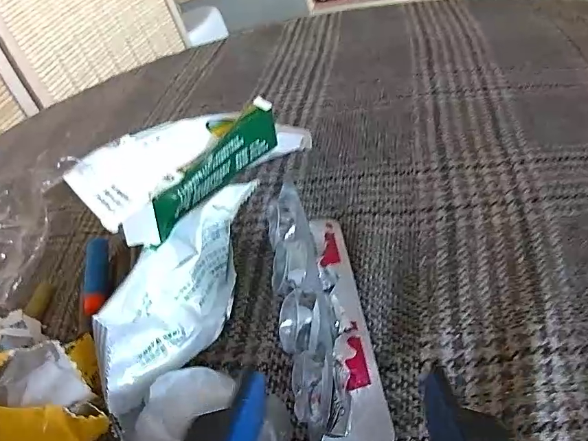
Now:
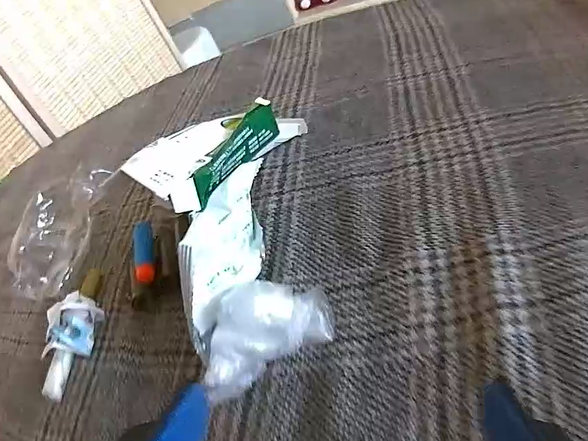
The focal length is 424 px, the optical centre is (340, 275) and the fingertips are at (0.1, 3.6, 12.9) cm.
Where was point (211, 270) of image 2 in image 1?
[148, 335]
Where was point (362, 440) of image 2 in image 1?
out of view
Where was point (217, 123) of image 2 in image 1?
[203, 123]
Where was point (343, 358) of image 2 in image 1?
out of view
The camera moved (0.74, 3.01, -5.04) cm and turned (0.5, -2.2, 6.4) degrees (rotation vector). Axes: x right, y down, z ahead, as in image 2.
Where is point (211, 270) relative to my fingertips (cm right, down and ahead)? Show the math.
Same point in image 1: (148, 335)
Lens distortion: significant, but it mostly cancels in the depth
With the camera's turn undone = (148, 335) rotated by (-0.5, 2.2, -6.4) degrees = (175, 358)
Disparity in y = 358 − 270 = 88 px
Pixels from centre = 358 − 275 = 83 px
Depth = (focal length × move down − pixels from centre × move ahead) ÷ disparity = (424 × 3.01 − 83 × (-5.04)) ÷ 88 = (1276.24 − (-418.32)) ÷ 88 = 1694.56 ÷ 88 = 19.3 cm
Right of the camera ≈ -6.1 cm
Down from the camera ≈ -0.3 cm
Offset = (right, down, depth) − fingertips = (-6.1, -0.3, 19.3) − (0.1, 3.6, 12.9) = (-6.2, -3.9, 6.4) cm
Would closing now pinch that exact spot? no
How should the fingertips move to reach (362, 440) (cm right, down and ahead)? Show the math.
Same point in image 1: out of view, so can't triangulate
Depth ≈ 15.8 cm
Right of the camera ≈ 0.9 cm
Down from the camera ≈ 6.5 cm
Offset = (right, down, depth) − fingertips = (0.9, 6.5, 15.8) − (0.1, 3.6, 12.9) = (0.8, 2.9, 2.9) cm
Would closing now pinch that exact spot? no
